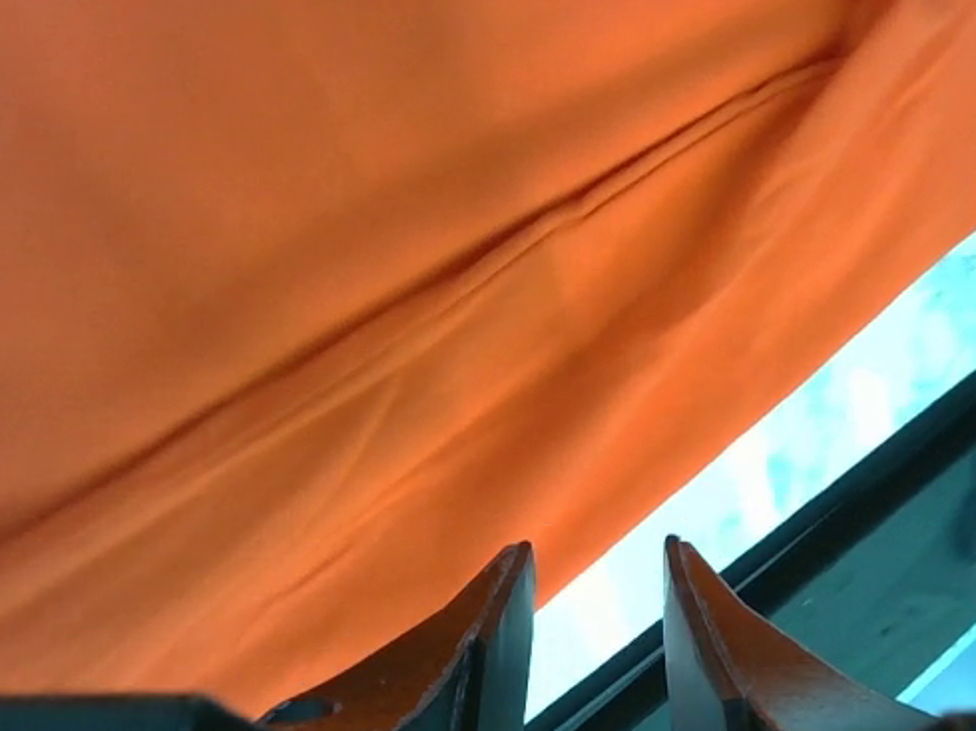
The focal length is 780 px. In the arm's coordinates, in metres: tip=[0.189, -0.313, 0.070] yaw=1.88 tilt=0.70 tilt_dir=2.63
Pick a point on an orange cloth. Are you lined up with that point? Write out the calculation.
Orange cloth: pixel (359, 287)
Where the gripper would land if it went straight down: (466, 454)
Offset right in the picture ≈ -0.022 m
Offset up in the picture ≈ 0.045 m
Picture right, in the arm's axes = (cos(yaw), sin(yaw)) = (cos(1.88), sin(1.88)) = (-0.304, 0.953)
Picture up, in the arm's axes = (-sin(yaw), cos(yaw)) = (-0.953, -0.304)
Move = offset right · picture right + offset up · picture up = -0.022 · (-0.304, 0.953) + 0.045 · (-0.953, -0.304) = (-0.036, -0.035) m
Target = tip + move = (0.189, -0.313) + (-0.036, -0.035) = (0.153, -0.348) m
Distance to move = √((-0.036)² + (-0.035)²) = 0.050 m
Lined up (within 0.02 m)? 0.050 ≥ 0.02, so no
